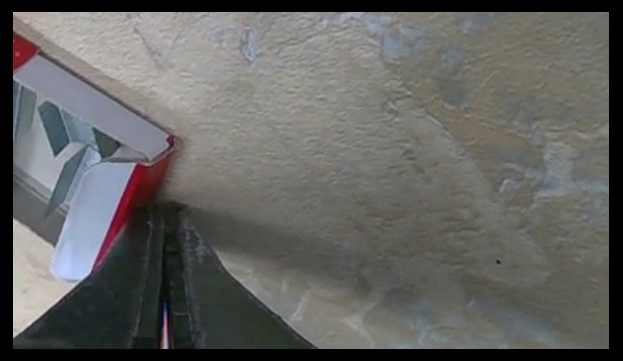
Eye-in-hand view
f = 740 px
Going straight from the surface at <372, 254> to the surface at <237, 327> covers 0.053 meters.
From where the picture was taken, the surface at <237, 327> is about 0.086 meters away.
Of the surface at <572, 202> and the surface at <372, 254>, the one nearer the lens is the surface at <572, 202>.
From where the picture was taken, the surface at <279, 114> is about 0.124 meters away.
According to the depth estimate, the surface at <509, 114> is 0.109 meters from the camera.
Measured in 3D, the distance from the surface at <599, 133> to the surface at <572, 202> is 0.012 meters.
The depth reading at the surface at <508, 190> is 0.117 meters.
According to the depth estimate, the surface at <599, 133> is 0.107 meters from the camera.
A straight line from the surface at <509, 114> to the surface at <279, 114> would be 0.036 meters long.
